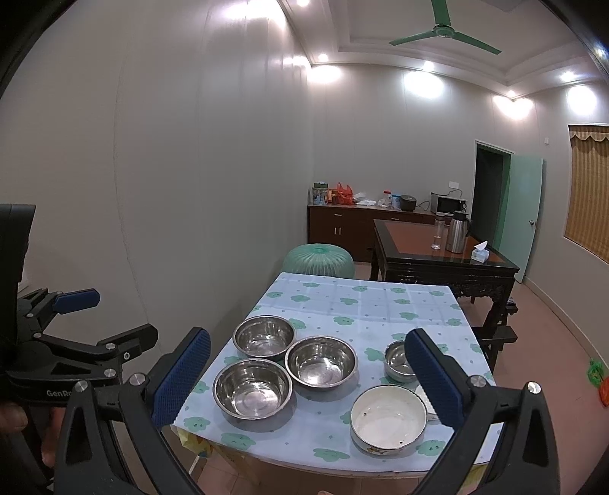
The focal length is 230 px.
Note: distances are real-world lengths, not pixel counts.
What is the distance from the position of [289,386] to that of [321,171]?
10.526 feet

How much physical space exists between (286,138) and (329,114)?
1539 millimetres

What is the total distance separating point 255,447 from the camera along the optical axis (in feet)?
1.13

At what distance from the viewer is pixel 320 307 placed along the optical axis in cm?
84.5

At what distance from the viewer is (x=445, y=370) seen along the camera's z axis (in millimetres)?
75

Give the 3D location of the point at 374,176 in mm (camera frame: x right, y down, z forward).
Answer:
(972, -1235, 3123)

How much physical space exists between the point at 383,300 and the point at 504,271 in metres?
0.97

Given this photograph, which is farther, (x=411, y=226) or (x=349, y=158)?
(x=349, y=158)

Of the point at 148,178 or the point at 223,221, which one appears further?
the point at 223,221

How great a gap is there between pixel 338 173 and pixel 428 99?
75.11 inches

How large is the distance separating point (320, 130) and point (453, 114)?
83.38 inches

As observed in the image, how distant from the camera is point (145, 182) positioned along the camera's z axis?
0.56 meters

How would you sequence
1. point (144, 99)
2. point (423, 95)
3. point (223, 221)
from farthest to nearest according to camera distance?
1. point (423, 95)
2. point (223, 221)
3. point (144, 99)

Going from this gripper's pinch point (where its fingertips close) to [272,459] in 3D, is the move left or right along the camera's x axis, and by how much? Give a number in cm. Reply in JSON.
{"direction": "left", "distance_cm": 6.7}

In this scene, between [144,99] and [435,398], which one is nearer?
[435,398]

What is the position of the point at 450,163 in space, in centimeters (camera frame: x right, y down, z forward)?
(216.2, -148.7, 280.2)

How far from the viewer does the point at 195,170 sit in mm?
802

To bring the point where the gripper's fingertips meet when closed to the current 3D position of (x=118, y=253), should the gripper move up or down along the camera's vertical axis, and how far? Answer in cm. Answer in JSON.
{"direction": "up", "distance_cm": 6.0}

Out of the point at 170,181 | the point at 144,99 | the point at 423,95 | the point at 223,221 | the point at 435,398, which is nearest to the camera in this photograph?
the point at 435,398

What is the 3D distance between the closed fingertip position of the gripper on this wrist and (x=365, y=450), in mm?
397

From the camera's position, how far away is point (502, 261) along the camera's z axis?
1.15 metres

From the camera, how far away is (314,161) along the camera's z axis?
3.19 m

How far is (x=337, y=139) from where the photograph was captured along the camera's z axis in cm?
302.9

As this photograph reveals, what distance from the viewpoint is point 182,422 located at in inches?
14.88

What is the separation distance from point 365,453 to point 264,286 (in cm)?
143.2

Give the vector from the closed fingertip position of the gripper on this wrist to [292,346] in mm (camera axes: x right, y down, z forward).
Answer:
(-38, 181, 445)

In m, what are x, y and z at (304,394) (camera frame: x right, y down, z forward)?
(-0.006, 0.314, 0.495)
